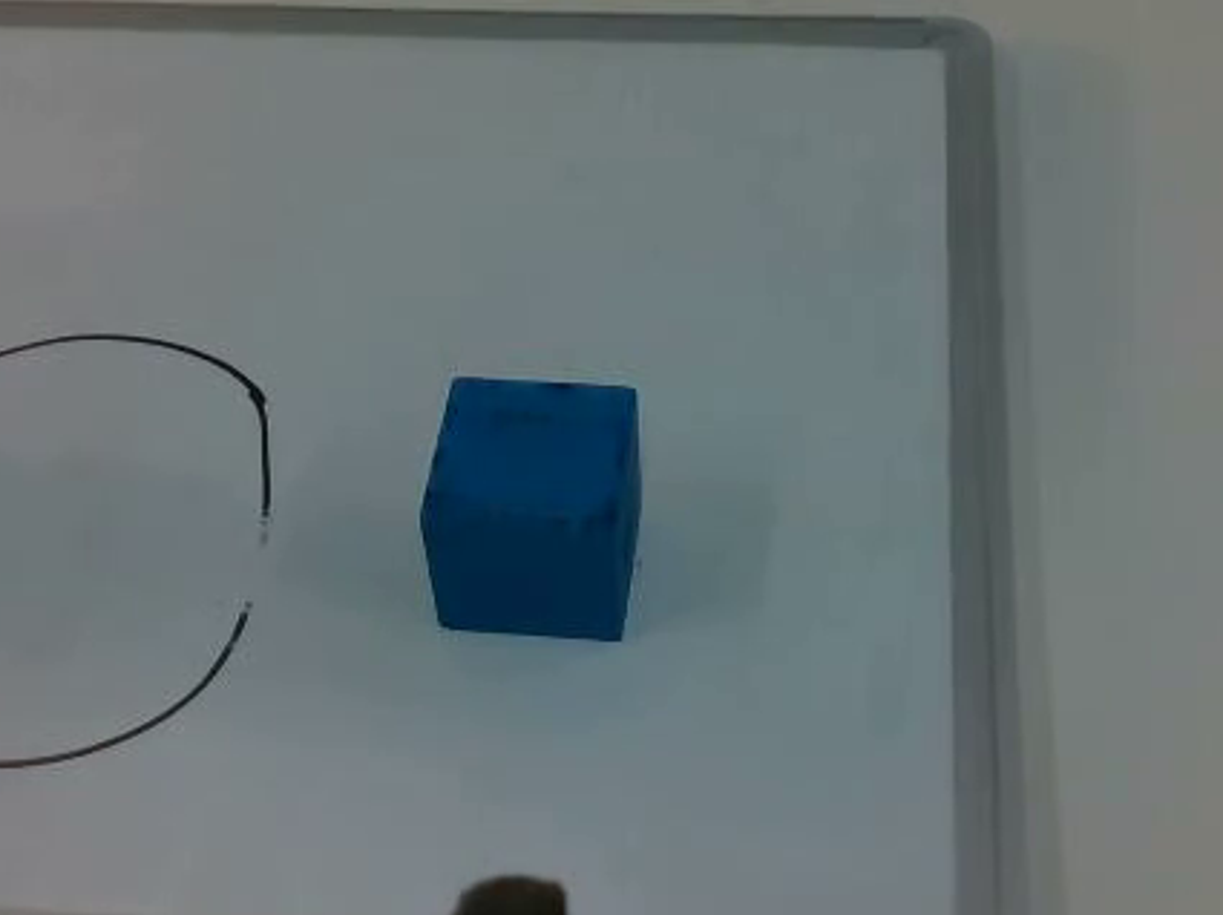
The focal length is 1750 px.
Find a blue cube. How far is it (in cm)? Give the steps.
Position in the image: (533, 481)
Opposite edges: (521, 631), (540, 384)
Size in pixels = √((540 − 521)² + (631 − 384)²) = 248 px
True size ≈ 6.6 cm
Distance from the camera = focal length × true size ÷ size in pixels = 1750 × 6.6 ÷ 248 = 46.6 cm
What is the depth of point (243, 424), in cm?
53.0
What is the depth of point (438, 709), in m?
0.460
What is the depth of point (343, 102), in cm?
63.1
